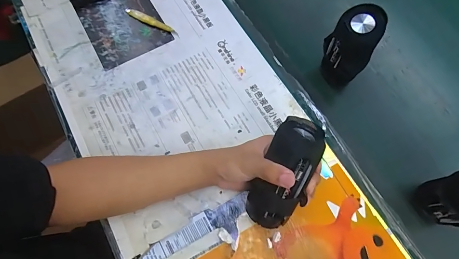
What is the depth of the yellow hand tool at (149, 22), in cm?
56.5
